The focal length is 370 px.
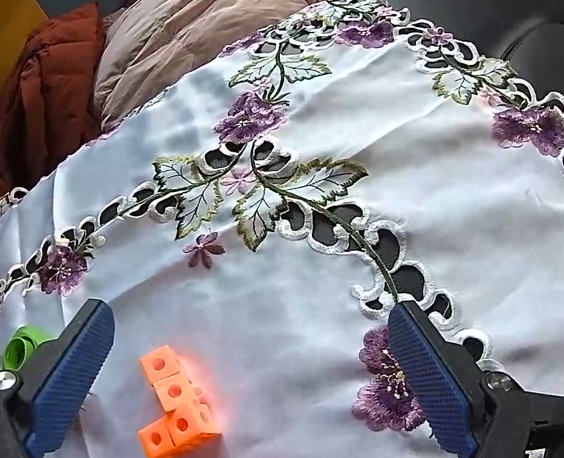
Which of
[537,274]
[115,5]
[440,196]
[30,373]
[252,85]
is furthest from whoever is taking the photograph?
[115,5]

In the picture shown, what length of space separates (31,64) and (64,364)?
64.2cm

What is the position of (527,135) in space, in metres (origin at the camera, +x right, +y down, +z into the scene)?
(0.177, -0.062, 0.217)

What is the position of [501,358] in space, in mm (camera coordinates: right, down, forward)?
(112, 67, 157)

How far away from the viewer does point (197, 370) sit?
0.681 feet

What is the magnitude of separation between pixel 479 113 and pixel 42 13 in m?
0.870

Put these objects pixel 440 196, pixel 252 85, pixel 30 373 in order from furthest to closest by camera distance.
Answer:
pixel 252 85
pixel 440 196
pixel 30 373

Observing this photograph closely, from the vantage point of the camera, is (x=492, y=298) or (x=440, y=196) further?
(x=440, y=196)

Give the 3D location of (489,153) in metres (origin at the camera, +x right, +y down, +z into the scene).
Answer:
(0.142, -0.047, 0.220)

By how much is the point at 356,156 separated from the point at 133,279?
183 mm

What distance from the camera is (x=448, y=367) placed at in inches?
3.17

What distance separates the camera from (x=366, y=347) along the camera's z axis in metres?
0.187

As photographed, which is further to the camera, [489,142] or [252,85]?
[252,85]

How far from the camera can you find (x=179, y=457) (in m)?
0.179

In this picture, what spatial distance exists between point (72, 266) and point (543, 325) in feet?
1.121

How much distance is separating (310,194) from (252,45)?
0.221m

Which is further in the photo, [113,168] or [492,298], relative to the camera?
[113,168]

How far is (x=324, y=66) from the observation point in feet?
1.043

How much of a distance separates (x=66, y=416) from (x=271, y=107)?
0.929 ft

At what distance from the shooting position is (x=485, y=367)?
157 millimetres

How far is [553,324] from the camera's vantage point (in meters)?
0.154

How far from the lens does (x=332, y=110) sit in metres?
0.282

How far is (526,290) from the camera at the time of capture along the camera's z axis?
6.68 inches
